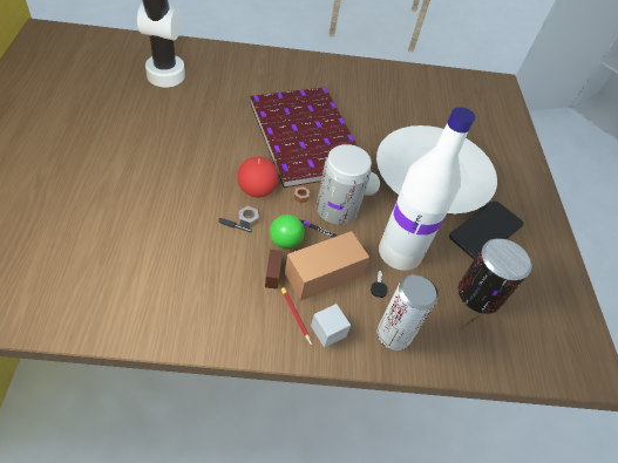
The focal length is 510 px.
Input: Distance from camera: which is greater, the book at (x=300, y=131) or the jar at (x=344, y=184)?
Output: book
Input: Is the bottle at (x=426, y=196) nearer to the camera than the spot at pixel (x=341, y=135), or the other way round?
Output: bottle at (x=426, y=196)
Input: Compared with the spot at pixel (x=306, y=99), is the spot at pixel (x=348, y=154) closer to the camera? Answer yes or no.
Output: yes
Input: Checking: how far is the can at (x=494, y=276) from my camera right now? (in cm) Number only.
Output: 75
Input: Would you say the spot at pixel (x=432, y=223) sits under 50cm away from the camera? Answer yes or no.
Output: no
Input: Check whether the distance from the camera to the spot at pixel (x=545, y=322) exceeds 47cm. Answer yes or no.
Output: yes
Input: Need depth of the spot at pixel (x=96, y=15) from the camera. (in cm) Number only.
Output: 228
